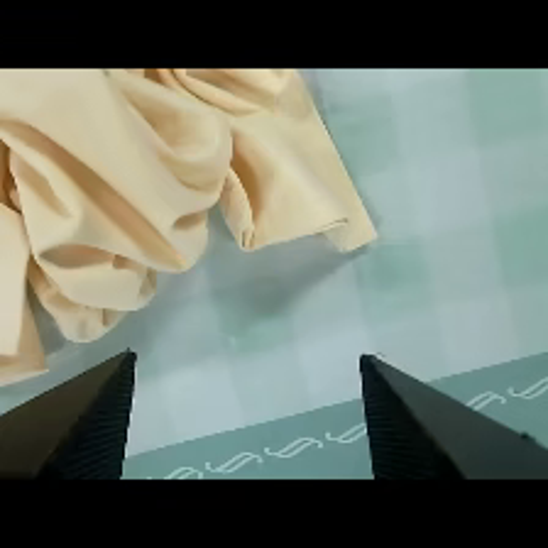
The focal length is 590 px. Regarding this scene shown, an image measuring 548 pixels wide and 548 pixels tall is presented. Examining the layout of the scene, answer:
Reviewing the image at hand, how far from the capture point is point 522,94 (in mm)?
305

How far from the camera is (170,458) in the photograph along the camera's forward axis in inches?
12.78

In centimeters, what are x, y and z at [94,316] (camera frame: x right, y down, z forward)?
(-8.1, 1.7, 29.5)

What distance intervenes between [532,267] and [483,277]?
26mm

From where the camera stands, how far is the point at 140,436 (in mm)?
325

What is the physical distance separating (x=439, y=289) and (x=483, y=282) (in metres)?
0.02

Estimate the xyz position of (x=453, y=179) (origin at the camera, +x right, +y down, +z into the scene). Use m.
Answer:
(0.105, -0.055, 0.310)

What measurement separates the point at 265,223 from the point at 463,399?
5.75 inches

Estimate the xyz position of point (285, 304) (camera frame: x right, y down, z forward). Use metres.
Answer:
(0.016, 0.011, 0.317)

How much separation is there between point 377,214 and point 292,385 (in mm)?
103

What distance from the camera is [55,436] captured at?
81mm

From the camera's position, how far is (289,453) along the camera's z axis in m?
0.32

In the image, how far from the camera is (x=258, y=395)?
32.2 cm

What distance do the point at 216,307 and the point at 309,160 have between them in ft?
0.30

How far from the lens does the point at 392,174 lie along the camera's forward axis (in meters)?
0.31

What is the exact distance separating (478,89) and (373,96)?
0.06 m

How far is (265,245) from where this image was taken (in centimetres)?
29.8

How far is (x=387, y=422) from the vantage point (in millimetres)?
103
